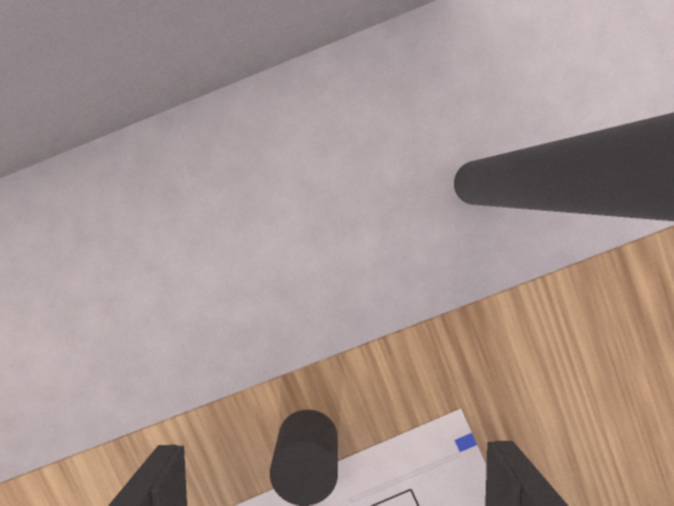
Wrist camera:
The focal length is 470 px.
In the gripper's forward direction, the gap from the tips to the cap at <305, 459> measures 1 centimetre.
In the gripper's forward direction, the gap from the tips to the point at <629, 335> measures 3 centimetres.
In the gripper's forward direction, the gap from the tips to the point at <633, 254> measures 3 centimetres.
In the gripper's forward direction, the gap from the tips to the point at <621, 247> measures 3 centimetres.
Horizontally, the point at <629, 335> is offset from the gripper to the right.
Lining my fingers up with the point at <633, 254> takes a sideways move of 9 centimetres right.
